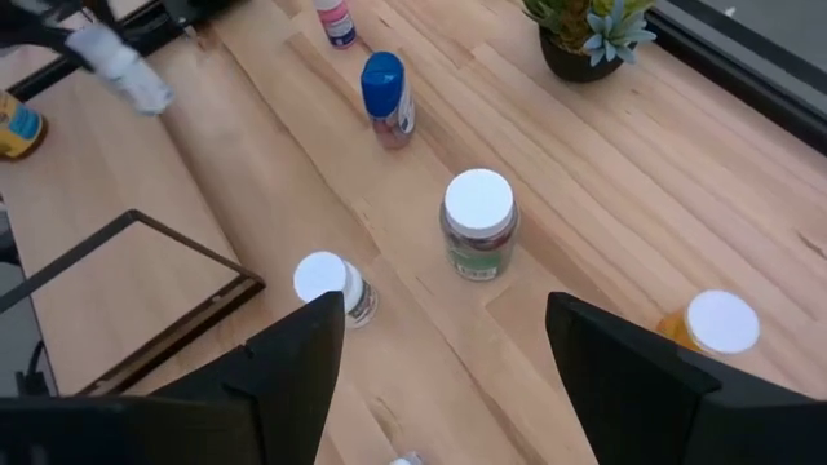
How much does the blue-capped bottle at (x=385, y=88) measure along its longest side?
9.7 cm
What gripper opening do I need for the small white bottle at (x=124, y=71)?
4.2 cm
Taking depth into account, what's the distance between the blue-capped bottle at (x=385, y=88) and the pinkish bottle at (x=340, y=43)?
19.0 cm
